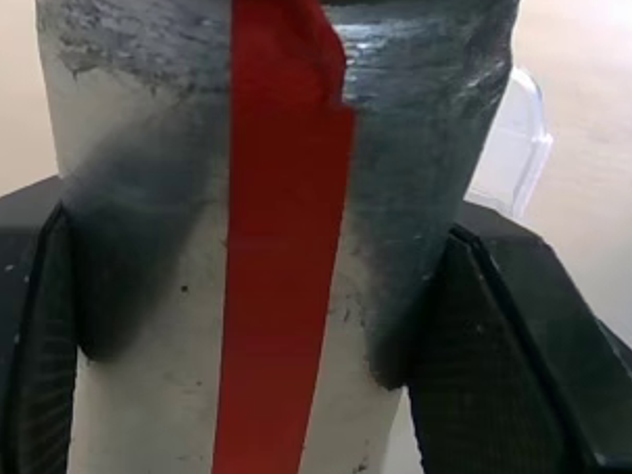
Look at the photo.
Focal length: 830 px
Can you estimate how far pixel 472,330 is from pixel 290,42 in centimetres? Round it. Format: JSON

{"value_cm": 3}

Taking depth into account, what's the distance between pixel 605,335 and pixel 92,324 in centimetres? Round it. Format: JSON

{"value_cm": 5}

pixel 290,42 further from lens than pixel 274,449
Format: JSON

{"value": false}

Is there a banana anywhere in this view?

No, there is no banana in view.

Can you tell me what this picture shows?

It is a close-up of a scuffed, whitish-grey rounded object with a red stripe down it, set between two dark gripper fingers, with a clear plastic-looking item on a pale surface behind.

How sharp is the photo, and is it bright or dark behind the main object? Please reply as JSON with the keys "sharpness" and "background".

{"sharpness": "somewhat soft", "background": "bright"}

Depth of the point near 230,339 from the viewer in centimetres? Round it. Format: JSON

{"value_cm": 8}

